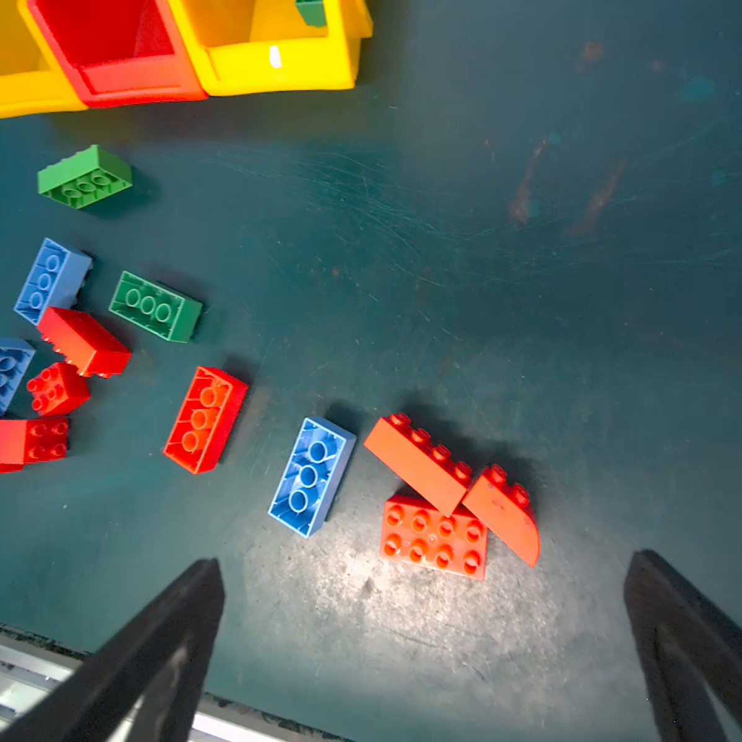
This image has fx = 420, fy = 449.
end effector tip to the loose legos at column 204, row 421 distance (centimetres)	25.3
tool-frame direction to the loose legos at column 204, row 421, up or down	down
